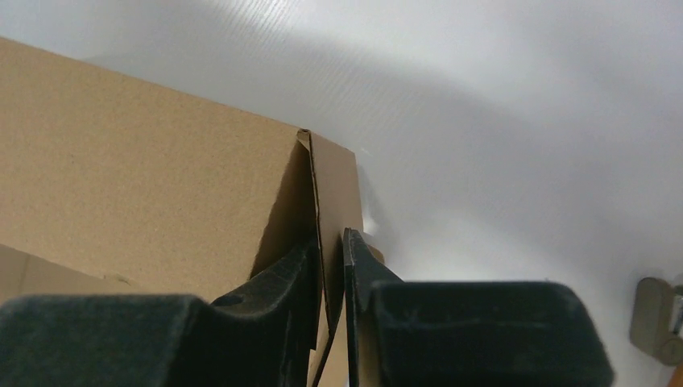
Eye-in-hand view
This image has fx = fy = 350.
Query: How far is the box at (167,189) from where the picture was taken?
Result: 0.112 m
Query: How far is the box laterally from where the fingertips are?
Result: Left by 0.052 m
